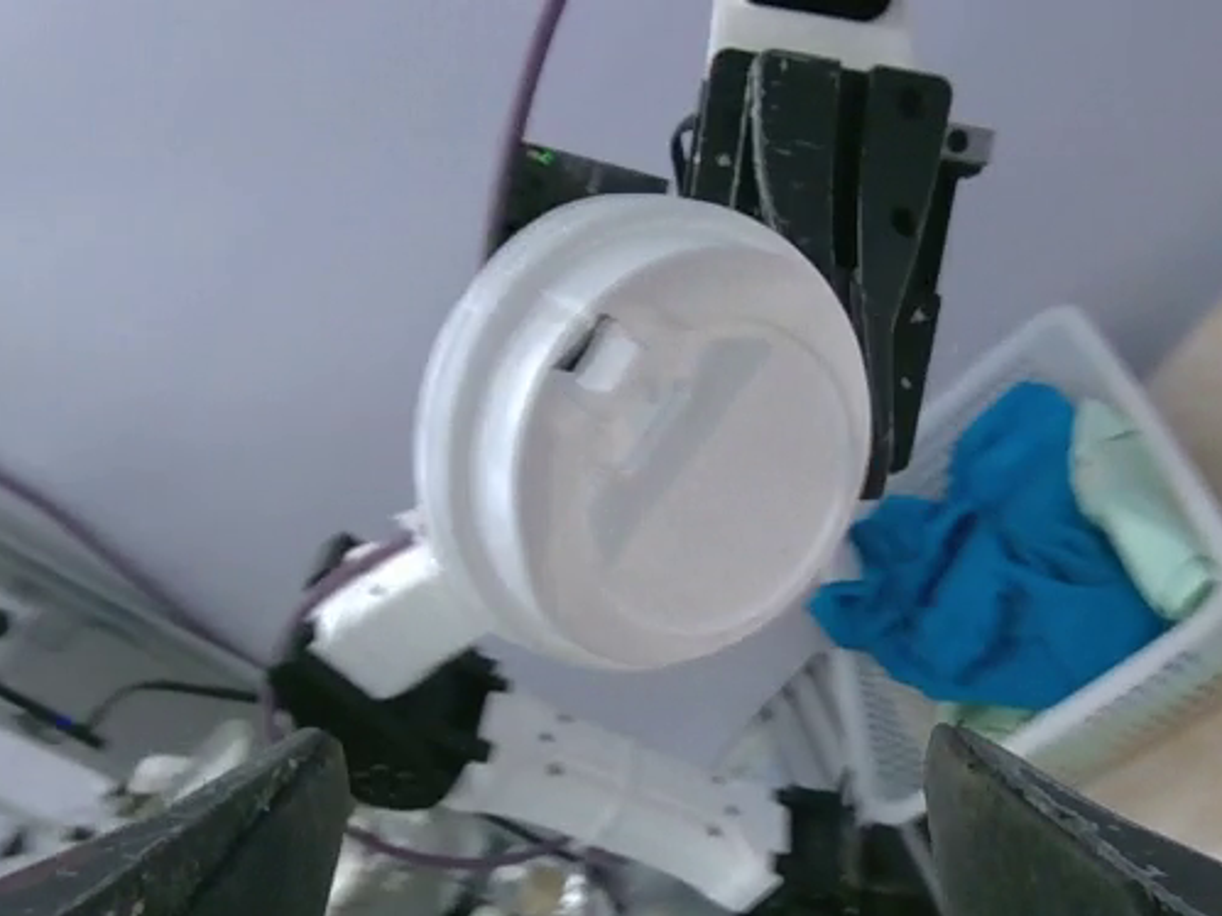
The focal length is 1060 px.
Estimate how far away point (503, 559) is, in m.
0.182
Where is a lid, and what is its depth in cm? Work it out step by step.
Position in the image: (645, 402)
Opposite edges: (641, 197), (641, 667)
Size in the image = 667 - 197 = 470 px
Real size ≈ 8.4 cm
Depth = focal length × real size / size in the image = 1060 × 8.4 / 470 = 18.9 cm
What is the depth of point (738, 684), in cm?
97.8
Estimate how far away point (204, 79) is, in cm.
67.6
